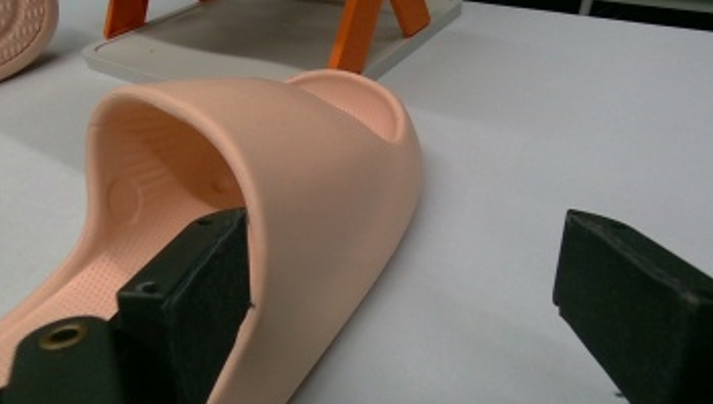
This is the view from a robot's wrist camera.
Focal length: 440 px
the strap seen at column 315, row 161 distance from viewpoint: 144 millimeters.
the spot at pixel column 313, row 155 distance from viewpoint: 145 millimeters.
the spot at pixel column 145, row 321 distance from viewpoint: 64 millimeters.
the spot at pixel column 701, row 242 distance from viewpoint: 188 millimeters.
